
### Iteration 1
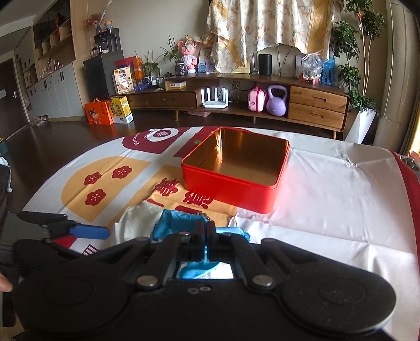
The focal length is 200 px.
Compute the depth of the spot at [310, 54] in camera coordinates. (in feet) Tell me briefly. 4.0 ft or so.

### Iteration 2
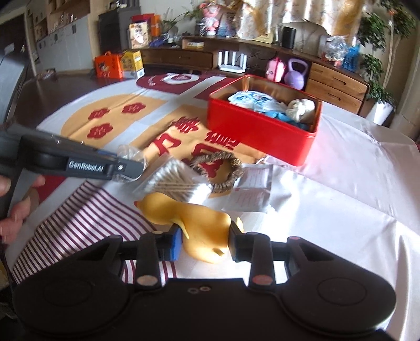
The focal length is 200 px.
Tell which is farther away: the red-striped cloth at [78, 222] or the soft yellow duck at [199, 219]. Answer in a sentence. My answer is the red-striped cloth.
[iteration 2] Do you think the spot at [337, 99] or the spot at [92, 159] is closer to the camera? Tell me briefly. The spot at [92, 159], I think.
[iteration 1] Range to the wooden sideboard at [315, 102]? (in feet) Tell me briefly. Looks like 4.3 ft.

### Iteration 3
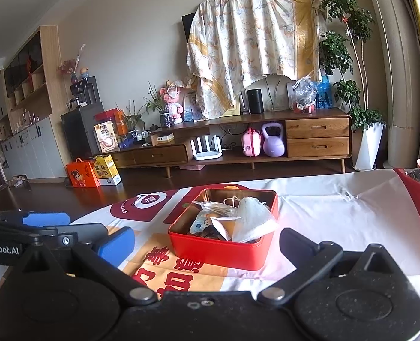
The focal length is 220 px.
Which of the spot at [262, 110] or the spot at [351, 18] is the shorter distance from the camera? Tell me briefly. Going with the spot at [351, 18].
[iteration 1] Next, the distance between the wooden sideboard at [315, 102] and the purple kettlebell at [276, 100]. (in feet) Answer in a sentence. It comes to 1.1 ft.
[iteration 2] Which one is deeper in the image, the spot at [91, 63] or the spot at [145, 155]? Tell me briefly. Probably the spot at [91, 63].
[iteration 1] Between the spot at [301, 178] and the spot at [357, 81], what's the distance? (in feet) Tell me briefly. approx 5.1 ft
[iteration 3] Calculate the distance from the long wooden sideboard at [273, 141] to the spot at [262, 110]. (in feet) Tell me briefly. Close to 1.1 ft.
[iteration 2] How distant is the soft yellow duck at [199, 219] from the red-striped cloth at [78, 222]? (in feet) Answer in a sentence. My estimate is 0.5 ft.
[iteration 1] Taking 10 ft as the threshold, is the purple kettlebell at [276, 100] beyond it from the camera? No.
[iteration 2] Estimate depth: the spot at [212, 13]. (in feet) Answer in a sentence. The spot at [212, 13] sits about 4.6 ft away.
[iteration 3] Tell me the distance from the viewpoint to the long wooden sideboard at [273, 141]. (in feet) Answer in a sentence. It's about 5.5 ft away.
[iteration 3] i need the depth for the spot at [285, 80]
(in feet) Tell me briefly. Somewhere near 5.7 ft.
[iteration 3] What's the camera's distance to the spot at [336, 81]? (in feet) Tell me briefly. 5.0 ft, roughly.
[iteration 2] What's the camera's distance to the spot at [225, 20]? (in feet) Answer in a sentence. The camera is 4.7 ft from the spot at [225, 20].
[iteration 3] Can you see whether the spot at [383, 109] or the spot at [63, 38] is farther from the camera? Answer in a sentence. That would be the spot at [63, 38].
